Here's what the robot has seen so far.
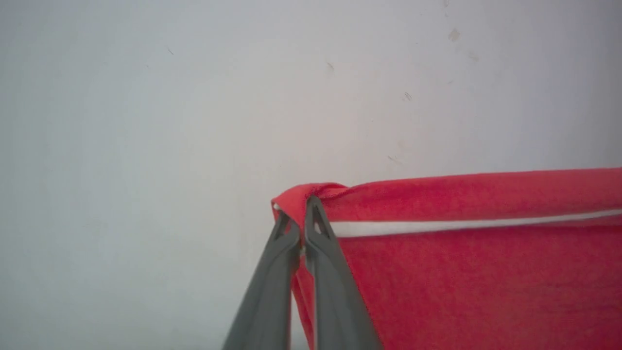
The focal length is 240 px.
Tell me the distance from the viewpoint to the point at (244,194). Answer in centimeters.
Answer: Approx. 36.1 centimeters
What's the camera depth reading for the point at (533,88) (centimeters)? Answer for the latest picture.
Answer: Approx. 36.7 centimeters
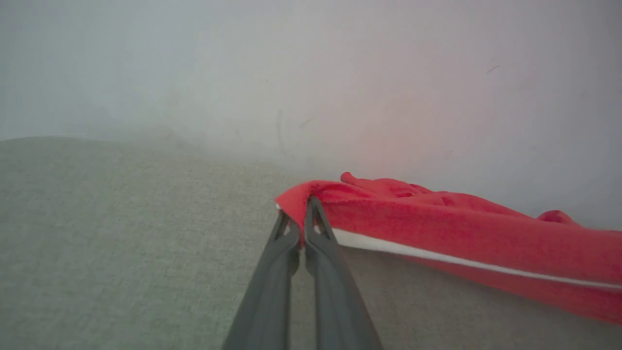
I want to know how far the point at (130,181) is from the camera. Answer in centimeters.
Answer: Approx. 21.4 centimeters
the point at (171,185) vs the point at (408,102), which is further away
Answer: The point at (408,102)
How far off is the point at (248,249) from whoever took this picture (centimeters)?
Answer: Approx. 18.3 centimeters
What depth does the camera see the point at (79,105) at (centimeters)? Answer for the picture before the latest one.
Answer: Approx. 32.8 centimeters
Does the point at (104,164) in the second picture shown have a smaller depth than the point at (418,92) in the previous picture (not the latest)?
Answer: Yes
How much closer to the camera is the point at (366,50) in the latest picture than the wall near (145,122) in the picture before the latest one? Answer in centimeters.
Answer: 7.1 centimeters
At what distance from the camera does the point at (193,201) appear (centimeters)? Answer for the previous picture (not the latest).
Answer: Approx. 35.9 centimeters
